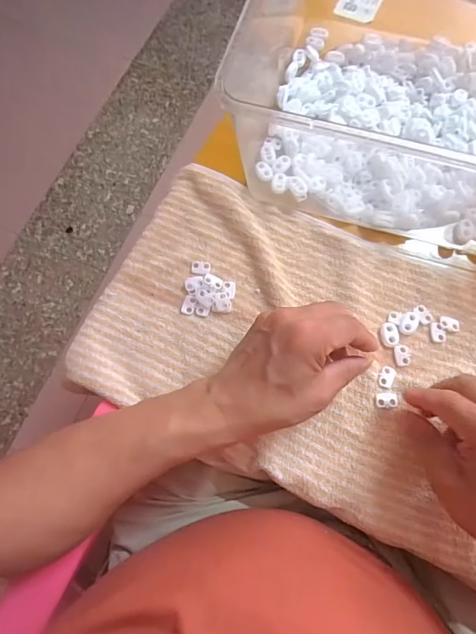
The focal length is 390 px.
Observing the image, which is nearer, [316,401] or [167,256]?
[316,401]

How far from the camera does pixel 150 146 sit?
1.031 meters

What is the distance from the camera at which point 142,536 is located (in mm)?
363

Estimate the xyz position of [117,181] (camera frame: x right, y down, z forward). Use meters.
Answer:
(-0.311, -0.350, 1.015)

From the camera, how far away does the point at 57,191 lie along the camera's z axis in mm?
1012

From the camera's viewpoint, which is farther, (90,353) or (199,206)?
(199,206)

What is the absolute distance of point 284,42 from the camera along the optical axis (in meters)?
0.443

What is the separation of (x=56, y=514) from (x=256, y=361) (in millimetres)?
172

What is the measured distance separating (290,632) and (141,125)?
113.5 centimetres

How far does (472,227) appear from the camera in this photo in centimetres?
37.1

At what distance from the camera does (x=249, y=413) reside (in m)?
0.269

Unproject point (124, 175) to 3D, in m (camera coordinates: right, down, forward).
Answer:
(-0.293, -0.366, 1.018)

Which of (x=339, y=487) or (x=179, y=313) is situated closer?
(x=339, y=487)

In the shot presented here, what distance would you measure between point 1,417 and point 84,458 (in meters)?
0.695

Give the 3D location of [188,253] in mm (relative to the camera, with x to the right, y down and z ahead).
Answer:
(-49, -63, 389)

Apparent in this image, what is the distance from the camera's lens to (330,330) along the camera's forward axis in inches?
10.54

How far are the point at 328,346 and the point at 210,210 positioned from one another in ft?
0.684

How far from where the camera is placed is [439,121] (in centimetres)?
41.2

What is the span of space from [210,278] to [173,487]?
197 mm

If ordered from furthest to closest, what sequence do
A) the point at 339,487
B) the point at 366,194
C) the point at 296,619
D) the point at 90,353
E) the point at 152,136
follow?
1. the point at 152,136
2. the point at 366,194
3. the point at 90,353
4. the point at 339,487
5. the point at 296,619

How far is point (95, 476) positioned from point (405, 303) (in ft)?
0.989

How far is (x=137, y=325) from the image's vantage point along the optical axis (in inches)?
14.49

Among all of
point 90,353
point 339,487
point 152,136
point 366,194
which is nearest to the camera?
point 339,487
